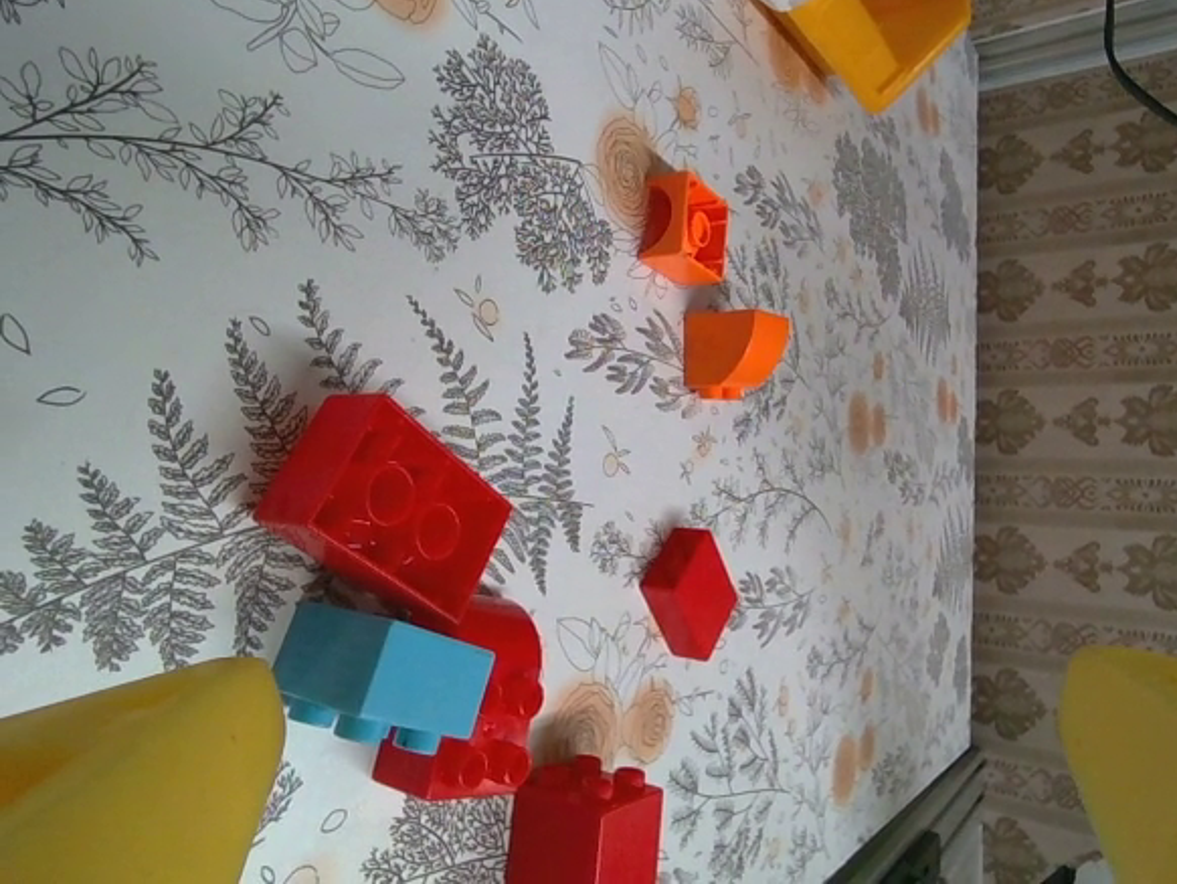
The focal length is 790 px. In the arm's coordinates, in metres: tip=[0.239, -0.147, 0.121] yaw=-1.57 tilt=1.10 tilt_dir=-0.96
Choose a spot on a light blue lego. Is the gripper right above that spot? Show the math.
Light blue lego: at (356, 672)
Going straight down, the gripper lands at: (193, 609)
Error right in the image ≈ 0.018 m
Error up in the image ≈ -0.013 m
Image right, in the arm's axes = (cos(yaw), sin(yaw)) = (cos(-1.57), sin(-1.57)) = (0.001, -1.000)
Image up, in the arm's axes = (-sin(yaw), cos(yaw)) = (1.000, 0.001)
Move = error right · image right + error up · image up = 0.018 · (0.001, -1.000) + (-0.013) · (1.000, 0.001) = (-0.013, -0.018) m
Target = tip + move = (0.239, -0.147) + (-0.013, -0.018) = (0.226, -0.165) m
Distance to move = √((-0.013)² + (-0.018)²) = 0.022 m
Lined up (within 0.02 m)? 0.022 ≥ 0.02, so no
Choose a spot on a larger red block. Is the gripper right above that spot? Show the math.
Larger red block: at (587, 824)
Going straight down, the gripper lands at: (193, 609)
Error right in the image ≈ 0.093 m
Error up in the image ≈ -0.070 m
Image right, in the arm's axes = (cos(yaw), sin(yaw)) = (cos(-1.57), sin(-1.57)) = (0.001, -1.000)
Image up, in the arm's axes = (-sin(yaw), cos(yaw)) = (1.000, 0.001)
Move = error right · image right + error up · image up = 0.093 · (0.001, -1.000) + (-0.070) · (1.000, 0.001) = (-0.070, -0.093) m
Target = tip + move = (0.239, -0.147) + (-0.070, -0.093) = (0.169, -0.240) m
Distance to move = √((-0.070)² + (-0.093)²) = 0.116 m
Lined up (within 0.02 m)? 0.116 ≥ 0.02, so no
